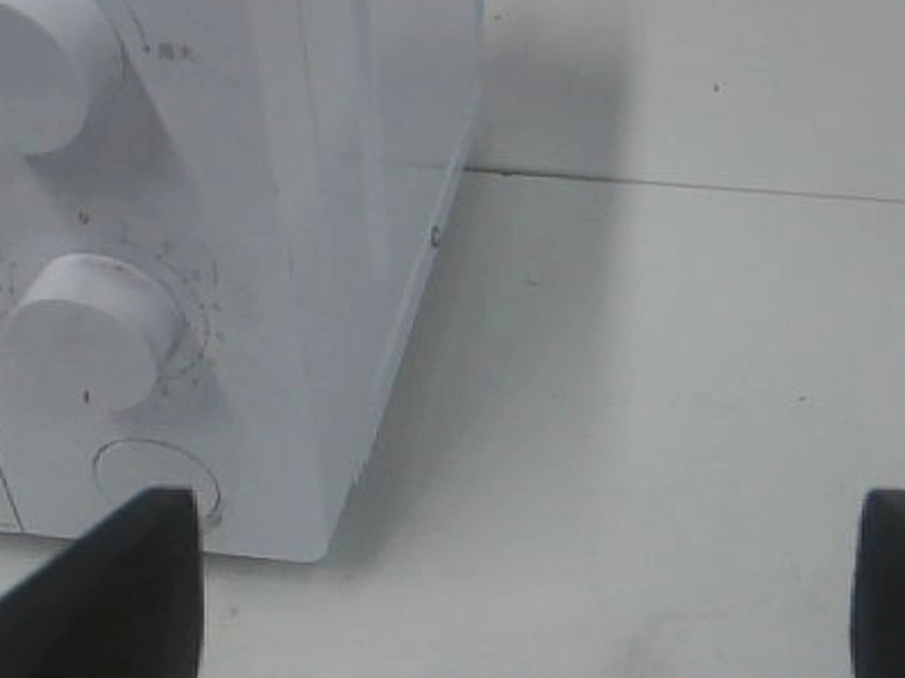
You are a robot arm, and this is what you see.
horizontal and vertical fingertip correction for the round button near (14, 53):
Left 9.8 centimetres and up 3.3 centimetres
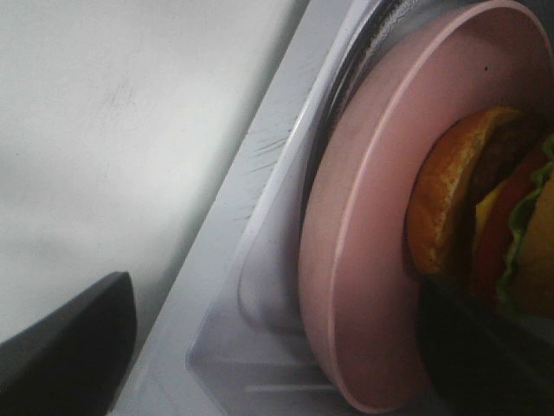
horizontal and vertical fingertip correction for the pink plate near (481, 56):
Right 10.9 centimetres and up 5.7 centimetres
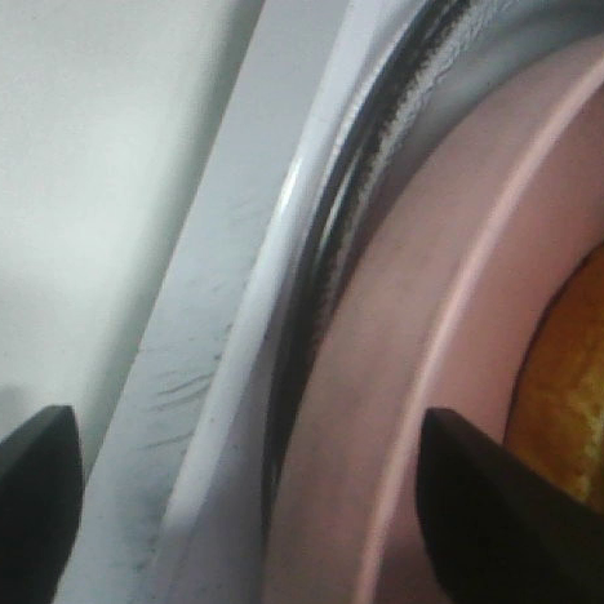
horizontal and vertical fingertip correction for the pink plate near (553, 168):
Right 7.7 centimetres and up 4.1 centimetres
